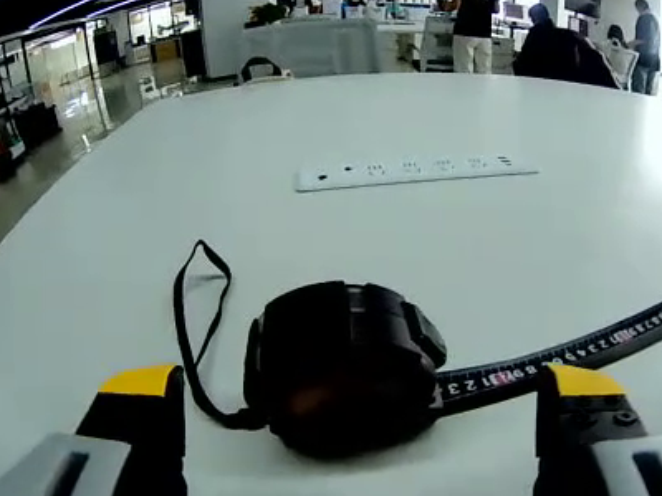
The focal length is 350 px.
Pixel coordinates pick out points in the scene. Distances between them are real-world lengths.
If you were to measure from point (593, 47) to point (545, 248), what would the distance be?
4.509 feet

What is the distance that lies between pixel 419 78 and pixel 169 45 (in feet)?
18.292

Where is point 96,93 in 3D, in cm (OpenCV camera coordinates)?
(-371.7, -219.0, 408.0)

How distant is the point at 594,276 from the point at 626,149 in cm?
39.8

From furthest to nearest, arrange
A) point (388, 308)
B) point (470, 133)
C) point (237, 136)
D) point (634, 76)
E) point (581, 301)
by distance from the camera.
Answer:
point (634, 76) > point (237, 136) > point (470, 133) > point (581, 301) > point (388, 308)

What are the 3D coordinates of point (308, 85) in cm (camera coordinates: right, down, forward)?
(-6.1, -38.5, 76.4)

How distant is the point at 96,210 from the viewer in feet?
1.229

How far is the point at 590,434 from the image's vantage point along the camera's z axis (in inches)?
2.15

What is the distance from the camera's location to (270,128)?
1.751ft

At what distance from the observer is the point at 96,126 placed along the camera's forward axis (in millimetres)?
3286

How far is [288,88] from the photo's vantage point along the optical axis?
761 mm

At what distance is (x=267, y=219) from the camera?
0.332m

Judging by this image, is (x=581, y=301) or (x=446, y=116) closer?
(x=581, y=301)

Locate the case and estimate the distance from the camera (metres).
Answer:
(343, 362), 0.119 metres

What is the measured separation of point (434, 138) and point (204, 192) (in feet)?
1.045

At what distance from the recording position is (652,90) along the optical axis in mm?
2333

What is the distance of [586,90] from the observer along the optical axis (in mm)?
768

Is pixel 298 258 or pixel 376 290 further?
pixel 298 258
